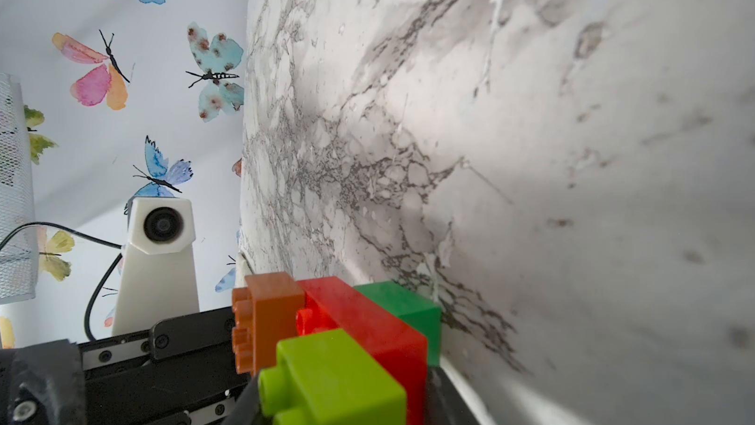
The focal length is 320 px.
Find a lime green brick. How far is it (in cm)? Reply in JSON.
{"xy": [335, 402], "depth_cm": 6.2}
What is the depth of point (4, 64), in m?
0.490
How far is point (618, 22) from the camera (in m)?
0.064
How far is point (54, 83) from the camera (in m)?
0.521
